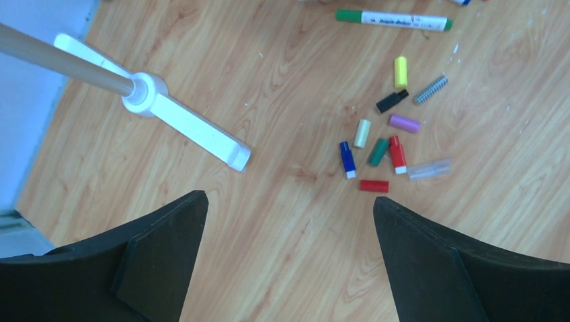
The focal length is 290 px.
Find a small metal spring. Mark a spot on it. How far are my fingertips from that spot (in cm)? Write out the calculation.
Where the fingertips would meet: pixel (288, 200), depth: about 14.9 cm
Small metal spring: pixel (430, 89), depth: about 29.7 cm
Forward = object depth - fingertip depth = 29.7 - 14.9 = 14.8 cm
Right of the fingertips: about 14.5 cm
Down from the fingertips: about -9.5 cm
Distance = sqrt(forward^2 + right^2 + down^2) = sqrt(14.8^2 + 14.5^2 + (-9.5)^2) = 22.8 cm
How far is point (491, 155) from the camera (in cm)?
28.8
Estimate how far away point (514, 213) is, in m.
0.281
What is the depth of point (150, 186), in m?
0.417
